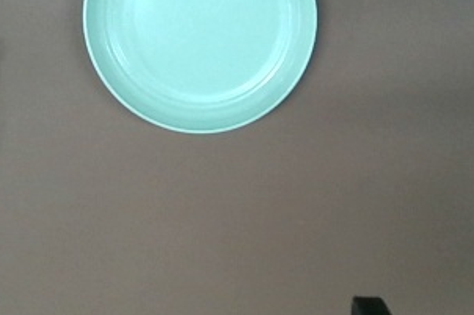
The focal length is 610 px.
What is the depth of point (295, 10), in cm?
52.6
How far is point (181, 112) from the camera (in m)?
0.55
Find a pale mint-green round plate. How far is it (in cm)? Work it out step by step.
Position in the image: (200, 7)
Endpoints: (83, 17), (316, 17)
Span in the image = 316 - 83 = 233 px
Physical span ≈ 19.8 cm
Depth = focal length × physical span / span in the image = 610 × 19.8 / 233 = 51.8 cm
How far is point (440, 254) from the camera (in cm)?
59.7
